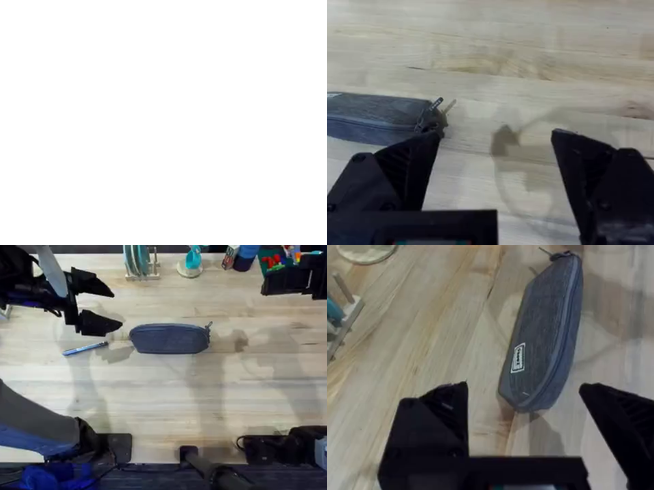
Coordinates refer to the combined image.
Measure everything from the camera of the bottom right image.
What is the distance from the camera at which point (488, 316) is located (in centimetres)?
38.8

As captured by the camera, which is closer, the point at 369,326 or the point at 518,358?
the point at 518,358

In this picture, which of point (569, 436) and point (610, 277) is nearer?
point (569, 436)

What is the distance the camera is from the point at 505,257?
0.443 metres

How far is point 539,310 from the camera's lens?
32.5 centimetres

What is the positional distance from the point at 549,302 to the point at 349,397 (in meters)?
0.282

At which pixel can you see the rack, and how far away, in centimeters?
[351, 311], 34.0 centimeters

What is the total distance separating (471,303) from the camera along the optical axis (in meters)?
0.393

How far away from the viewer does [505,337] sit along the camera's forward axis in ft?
1.236

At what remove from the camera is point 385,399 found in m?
0.313

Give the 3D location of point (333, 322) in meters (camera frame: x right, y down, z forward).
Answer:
(-0.204, -0.059, 0.307)

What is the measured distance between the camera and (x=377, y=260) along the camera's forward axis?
39.7 cm

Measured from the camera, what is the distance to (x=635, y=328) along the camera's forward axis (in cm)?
41.8

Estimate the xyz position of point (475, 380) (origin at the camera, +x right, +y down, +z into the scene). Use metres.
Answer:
(-0.022, 0.017, 0.342)

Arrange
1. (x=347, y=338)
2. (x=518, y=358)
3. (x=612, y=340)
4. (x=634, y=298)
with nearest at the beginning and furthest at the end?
(x=518, y=358) < (x=347, y=338) < (x=612, y=340) < (x=634, y=298)

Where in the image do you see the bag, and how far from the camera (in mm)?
(542,333), 292 mm

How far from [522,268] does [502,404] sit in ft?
0.814

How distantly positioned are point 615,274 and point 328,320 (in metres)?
0.465

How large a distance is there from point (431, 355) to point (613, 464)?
0.275 meters
